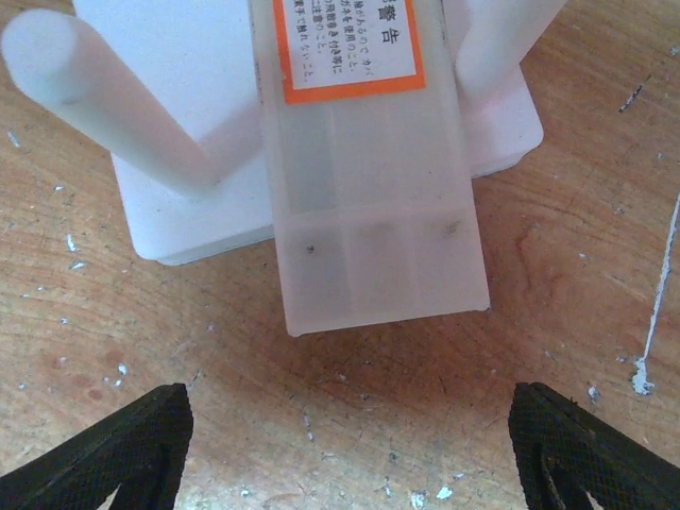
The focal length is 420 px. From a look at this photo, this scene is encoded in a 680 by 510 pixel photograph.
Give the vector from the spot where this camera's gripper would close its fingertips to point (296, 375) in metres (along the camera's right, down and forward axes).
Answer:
(-0.016, 0.001, 0.029)

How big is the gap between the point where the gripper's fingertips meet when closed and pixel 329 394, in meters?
0.029

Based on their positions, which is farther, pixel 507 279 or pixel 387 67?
pixel 507 279

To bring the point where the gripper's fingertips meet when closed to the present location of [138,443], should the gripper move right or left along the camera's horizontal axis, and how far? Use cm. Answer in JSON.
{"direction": "left", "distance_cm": 3.8}

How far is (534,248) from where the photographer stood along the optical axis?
130 mm

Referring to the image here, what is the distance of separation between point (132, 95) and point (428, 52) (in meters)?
0.069

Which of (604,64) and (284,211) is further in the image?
(604,64)

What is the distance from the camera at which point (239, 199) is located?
114 mm

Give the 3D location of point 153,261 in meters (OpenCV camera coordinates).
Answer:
(-0.060, 0.001, 0.127)

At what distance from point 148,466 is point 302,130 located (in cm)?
7.9

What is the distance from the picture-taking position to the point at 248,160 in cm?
11.5

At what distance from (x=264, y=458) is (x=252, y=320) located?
41 mm

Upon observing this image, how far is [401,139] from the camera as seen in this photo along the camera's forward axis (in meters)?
0.098

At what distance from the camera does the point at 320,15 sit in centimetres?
10.1

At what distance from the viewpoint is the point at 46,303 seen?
12.5 cm

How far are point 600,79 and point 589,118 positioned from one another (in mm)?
15

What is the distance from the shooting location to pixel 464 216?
0.315ft

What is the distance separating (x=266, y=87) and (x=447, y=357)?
0.298 feet

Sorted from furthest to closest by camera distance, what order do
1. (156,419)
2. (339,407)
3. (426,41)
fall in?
(339,407)
(426,41)
(156,419)

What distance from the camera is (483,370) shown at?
4.94 inches

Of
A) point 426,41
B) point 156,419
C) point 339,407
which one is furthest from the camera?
point 339,407

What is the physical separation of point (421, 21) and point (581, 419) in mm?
94

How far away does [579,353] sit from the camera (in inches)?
4.98

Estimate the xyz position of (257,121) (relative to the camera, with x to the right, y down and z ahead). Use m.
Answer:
(-0.025, -0.039, 0.116)

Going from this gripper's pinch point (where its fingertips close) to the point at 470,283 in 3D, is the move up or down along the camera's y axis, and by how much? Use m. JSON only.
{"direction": "up", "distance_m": 0.028}

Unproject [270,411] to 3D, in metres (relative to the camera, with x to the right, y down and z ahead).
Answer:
(-0.023, 0.045, 0.123)
